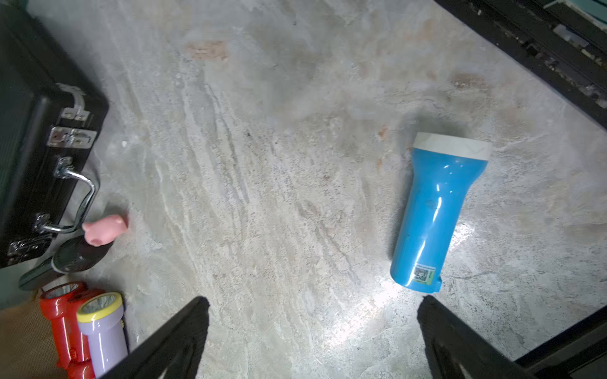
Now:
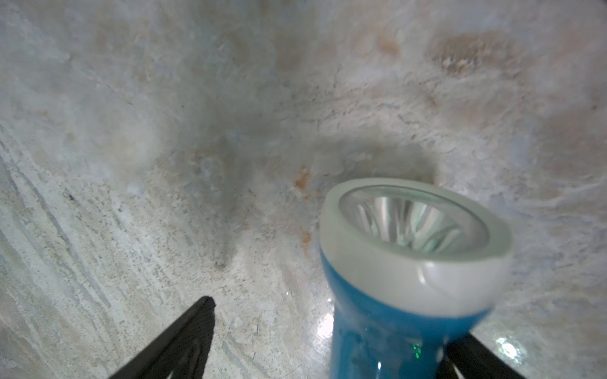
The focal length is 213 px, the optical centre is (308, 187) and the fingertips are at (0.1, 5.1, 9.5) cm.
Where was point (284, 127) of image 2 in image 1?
[378, 106]
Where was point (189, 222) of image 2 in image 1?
[315, 151]
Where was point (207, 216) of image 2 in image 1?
[327, 148]
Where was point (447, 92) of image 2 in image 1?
[456, 96]
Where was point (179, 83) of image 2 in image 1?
[329, 81]
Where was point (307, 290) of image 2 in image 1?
[374, 193]
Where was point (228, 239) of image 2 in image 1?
[335, 162]
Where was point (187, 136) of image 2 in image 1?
[326, 106]
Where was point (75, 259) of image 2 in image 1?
[237, 171]
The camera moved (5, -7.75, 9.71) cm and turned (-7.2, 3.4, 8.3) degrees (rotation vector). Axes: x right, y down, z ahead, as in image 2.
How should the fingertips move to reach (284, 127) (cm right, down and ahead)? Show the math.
Same point in image 1: (378, 106)
Lens distortion: small
Corrected for the turn = (378, 106) rotated by (7.2, -3.4, -8.3) degrees = (353, 66)
Parallax in x = 353 - 284 = 69 px
Pixels from centre = 353 - 308 = 45 px
Depth = (focal length * move right - pixels from centre * move ahead) / parallax = (213 * 5 - 45 * 9.71) / 69 = (1065 - 436.95) / 69 = 628.05 / 69 = 9.1 cm
Right of the camera = (x - centre x) * depth / focal length = (284 - 308) * 9.1 / 213 = -1.0 cm
Down from the camera = (y - centre y) * depth / focal length = (127 - 187) * 9.1 / 213 = -2.6 cm
Offset = (right, down, depth) - fingertips = (-1.0, -2.6, 9.1) - (0.1, 5.1, 9.5) = (-1.1, -7.7, -0.4) cm
Would closing now pinch that exact spot? no
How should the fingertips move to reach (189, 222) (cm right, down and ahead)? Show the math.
Same point in image 1: (315, 151)
Lens distortion: small
Corrected for the turn = (315, 151) rotated by (7.2, -3.4, -8.3) degrees = (295, 123)
Parallax in x = 295 - 189 = 106 px
Pixels from centre = 295 - 308 = -13 px
Depth = (focal length * move right - pixels from centre * move ahead) / parallax = (213 * 5 - (-13) * 9.71) / 106 = (1065 - (-126.23)) / 106 = 1191.23 / 106 = 11.2 cm
Right of the camera = (x - centre x) * depth / focal length = (189 - 308) * 11.2 / 213 = -6.3 cm
Down from the camera = (y - centre y) * depth / focal length = (222 - 187) * 11.2 / 213 = 1.8 cm
Offset = (right, down, depth) - fingertips = (-6.3, 1.8, 11.2) - (0.1, 5.1, 9.5) = (-6.4, -3.3, 1.7) cm
Would closing now pinch that exact spot? no
